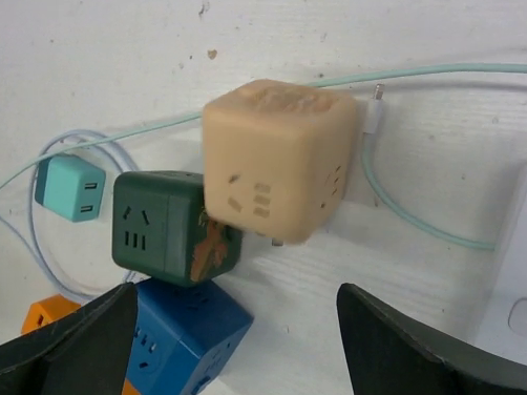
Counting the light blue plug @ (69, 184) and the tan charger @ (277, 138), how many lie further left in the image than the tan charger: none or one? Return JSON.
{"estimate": "one"}
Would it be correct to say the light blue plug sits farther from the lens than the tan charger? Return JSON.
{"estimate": "yes"}
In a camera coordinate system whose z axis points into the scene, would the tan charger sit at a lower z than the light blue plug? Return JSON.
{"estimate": "yes"}
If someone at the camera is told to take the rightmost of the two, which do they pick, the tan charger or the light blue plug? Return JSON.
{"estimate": "the tan charger"}
